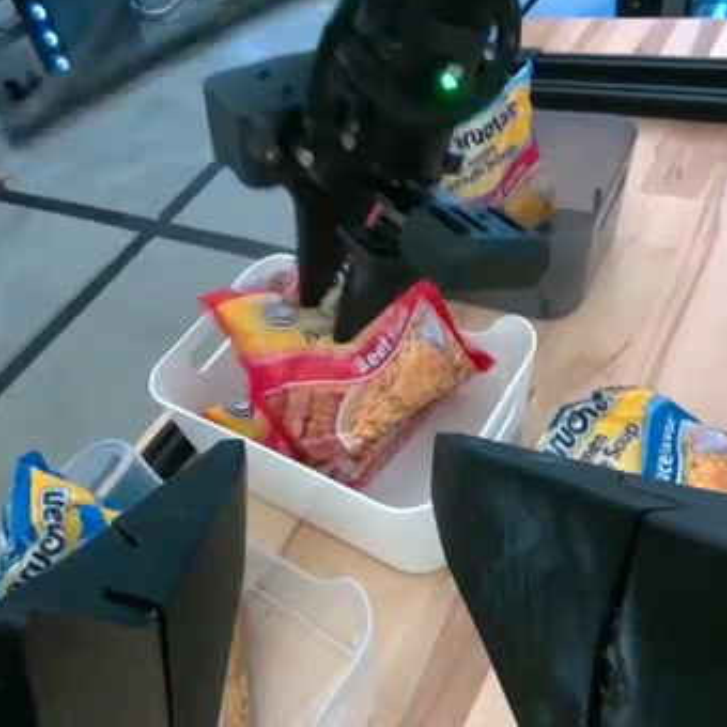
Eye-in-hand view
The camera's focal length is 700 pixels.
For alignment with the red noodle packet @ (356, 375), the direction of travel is right.
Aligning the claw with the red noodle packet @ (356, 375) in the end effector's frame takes 0.034 m to the right and 0.086 m down.
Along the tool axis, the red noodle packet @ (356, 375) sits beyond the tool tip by 0.251 m.
